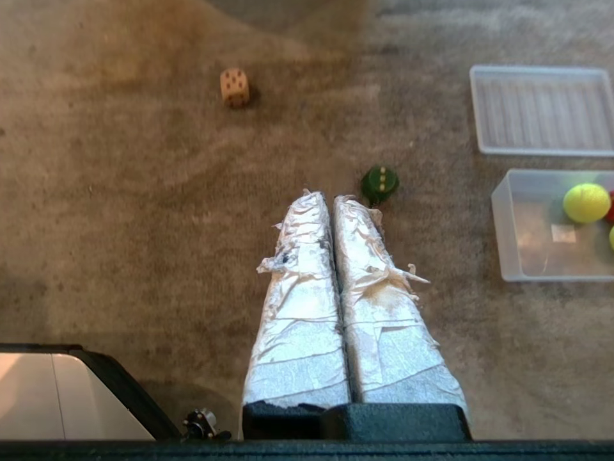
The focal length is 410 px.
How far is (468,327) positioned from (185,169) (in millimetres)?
561

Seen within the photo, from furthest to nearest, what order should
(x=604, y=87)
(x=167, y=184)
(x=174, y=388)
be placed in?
1. (x=604, y=87)
2. (x=167, y=184)
3. (x=174, y=388)

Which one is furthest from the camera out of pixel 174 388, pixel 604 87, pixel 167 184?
pixel 604 87

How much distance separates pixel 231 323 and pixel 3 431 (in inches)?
13.13

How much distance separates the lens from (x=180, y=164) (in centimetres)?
75.0

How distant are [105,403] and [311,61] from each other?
688mm

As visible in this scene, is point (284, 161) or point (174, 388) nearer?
point (174, 388)

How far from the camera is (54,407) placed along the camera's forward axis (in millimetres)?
404

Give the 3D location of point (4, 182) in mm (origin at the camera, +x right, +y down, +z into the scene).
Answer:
(-550, -88, 727)

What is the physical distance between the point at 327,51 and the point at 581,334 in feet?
2.25

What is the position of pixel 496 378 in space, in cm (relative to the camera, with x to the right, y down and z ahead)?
(30.5, 23.8, 67.0)

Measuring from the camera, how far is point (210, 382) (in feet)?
2.13

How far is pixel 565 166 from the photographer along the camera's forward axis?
2.562 feet

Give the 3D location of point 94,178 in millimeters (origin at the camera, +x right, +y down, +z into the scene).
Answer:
(-386, -94, 736)

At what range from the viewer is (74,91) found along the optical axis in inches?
30.85

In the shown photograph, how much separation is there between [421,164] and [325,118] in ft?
0.65

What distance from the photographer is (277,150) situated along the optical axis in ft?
2.51

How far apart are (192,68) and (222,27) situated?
11.2cm

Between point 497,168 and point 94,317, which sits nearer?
point 94,317

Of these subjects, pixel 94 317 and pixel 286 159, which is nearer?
pixel 94 317

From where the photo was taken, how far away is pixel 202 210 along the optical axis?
727 millimetres

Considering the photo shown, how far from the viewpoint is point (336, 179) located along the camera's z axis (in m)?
0.75

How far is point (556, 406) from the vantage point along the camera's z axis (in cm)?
66.3
